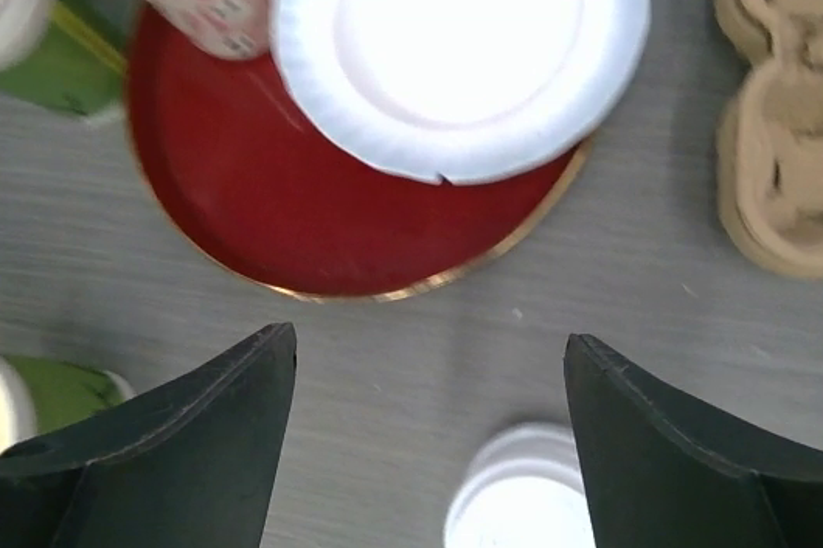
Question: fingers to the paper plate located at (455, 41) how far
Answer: 25.9cm.

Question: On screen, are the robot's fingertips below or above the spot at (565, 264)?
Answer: Below.

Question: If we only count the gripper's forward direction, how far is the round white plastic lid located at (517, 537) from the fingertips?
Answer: 0.5cm.

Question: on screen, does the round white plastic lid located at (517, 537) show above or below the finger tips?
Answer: Below.

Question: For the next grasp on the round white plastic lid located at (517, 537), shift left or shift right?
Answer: Right.

